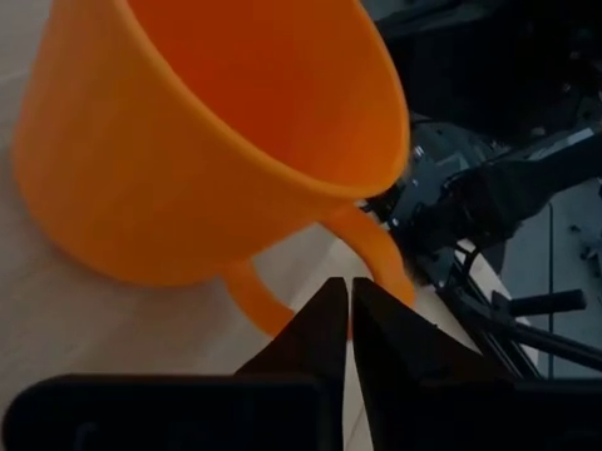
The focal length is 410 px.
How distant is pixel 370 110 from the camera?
143 millimetres

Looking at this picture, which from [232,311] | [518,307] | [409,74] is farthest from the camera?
[518,307]

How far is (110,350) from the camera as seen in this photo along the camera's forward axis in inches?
10.11

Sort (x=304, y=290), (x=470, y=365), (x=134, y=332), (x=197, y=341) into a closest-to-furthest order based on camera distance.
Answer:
(x=470, y=365)
(x=134, y=332)
(x=197, y=341)
(x=304, y=290)

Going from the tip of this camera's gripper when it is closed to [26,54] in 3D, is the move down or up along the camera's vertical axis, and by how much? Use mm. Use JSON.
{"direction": "up", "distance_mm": 141}

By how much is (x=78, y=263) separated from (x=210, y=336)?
10.6cm

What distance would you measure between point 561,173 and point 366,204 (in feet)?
0.718

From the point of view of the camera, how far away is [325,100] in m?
0.157

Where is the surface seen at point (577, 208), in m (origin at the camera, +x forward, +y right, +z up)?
(5.015, 3.535, 0.216)

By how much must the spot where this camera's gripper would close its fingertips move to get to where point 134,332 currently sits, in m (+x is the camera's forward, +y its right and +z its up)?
(0.161, -0.124, -0.050)

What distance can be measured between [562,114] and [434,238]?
37.6 cm

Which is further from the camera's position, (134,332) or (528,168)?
(528,168)

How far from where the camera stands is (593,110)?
14.3 cm

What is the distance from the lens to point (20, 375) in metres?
0.220

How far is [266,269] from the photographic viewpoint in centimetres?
37.1

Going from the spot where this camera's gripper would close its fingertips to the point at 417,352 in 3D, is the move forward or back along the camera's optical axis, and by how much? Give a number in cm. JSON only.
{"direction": "back", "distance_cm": 4.4}

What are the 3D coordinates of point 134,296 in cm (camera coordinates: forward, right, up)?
(27.8, -11.2, -4.8)

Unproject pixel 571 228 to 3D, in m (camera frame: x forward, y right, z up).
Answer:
(4.797, 3.303, -0.038)

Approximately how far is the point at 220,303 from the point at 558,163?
0.378 m

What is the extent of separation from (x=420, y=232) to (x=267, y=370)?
0.485 m

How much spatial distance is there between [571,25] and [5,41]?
0.338m

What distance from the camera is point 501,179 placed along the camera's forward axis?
1.456 feet

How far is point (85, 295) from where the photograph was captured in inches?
10.07

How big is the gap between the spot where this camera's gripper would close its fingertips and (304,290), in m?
0.288

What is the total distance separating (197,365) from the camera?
0.970 ft

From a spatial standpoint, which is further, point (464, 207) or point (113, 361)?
point (464, 207)

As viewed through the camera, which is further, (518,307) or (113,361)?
(518,307)
